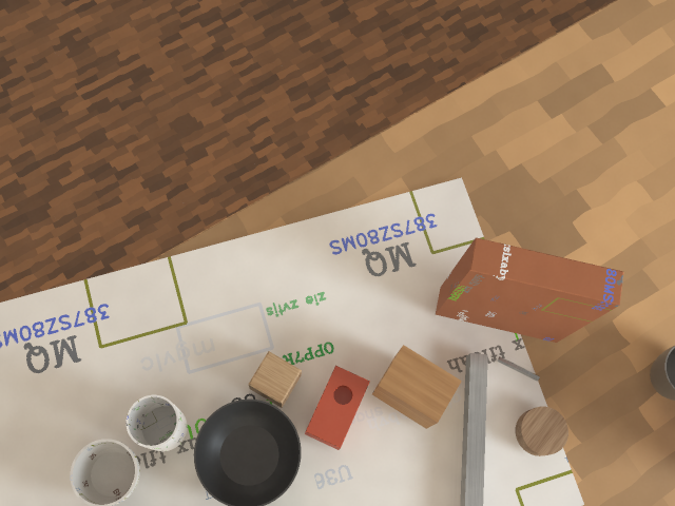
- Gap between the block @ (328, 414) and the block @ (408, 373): 0.7 cm
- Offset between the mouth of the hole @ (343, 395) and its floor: 1.0 cm
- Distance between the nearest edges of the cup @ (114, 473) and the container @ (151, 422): 0.8 cm
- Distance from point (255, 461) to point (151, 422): 9.8 cm
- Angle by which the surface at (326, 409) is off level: 0°
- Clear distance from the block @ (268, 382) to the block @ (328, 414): 2.5 cm
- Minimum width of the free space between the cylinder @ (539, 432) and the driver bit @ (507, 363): 2.5 cm
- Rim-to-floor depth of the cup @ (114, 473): 3.5 cm
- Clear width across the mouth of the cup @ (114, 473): 5.0 cm
